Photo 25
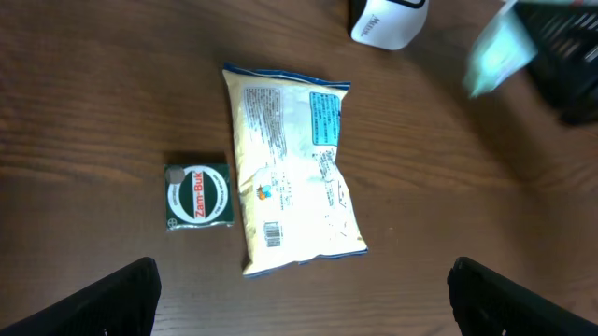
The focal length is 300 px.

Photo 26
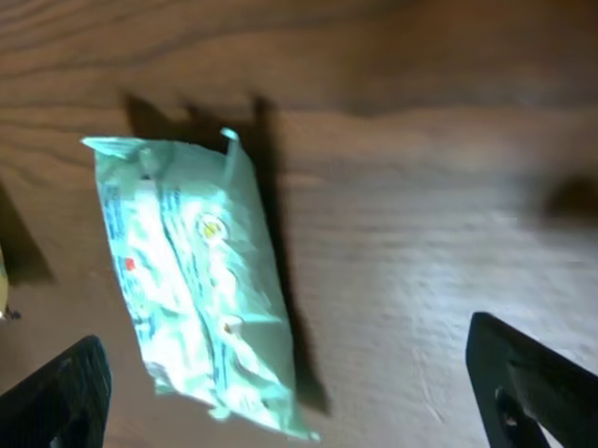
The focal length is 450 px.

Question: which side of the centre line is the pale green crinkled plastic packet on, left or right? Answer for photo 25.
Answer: right

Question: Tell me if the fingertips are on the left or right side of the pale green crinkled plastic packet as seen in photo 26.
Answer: right

